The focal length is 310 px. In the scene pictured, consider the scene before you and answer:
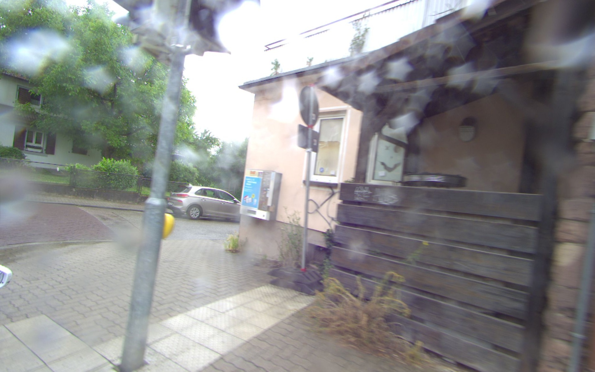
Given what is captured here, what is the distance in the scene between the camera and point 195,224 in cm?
1173

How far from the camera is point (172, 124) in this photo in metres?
21.1

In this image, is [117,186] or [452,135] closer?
[452,135]

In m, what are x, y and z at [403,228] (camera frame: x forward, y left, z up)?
(3.05, -1.04, -0.33)

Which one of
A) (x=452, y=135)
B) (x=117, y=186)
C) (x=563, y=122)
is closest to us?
(x=563, y=122)

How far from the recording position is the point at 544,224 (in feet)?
7.82

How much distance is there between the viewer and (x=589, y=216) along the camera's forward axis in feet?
6.93

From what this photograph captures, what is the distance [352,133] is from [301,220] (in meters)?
1.95

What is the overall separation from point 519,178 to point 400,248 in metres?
2.06

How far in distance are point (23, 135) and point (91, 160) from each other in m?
4.35

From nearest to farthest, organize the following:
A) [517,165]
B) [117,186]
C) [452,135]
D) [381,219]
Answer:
[381,219] < [517,165] < [452,135] < [117,186]

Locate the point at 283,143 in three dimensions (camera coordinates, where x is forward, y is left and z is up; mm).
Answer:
(6787, 336, 1073)

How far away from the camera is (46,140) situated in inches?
829

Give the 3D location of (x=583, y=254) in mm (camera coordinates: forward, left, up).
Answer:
(2103, -1961, -396)

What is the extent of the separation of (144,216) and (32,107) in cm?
1632

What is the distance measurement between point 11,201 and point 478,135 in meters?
13.8

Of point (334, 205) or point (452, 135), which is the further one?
point (334, 205)

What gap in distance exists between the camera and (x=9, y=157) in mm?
17350

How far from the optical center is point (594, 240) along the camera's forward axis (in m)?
2.09

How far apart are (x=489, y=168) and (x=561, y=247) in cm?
206

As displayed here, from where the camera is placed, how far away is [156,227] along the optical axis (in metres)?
9.90

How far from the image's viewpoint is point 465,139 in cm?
428
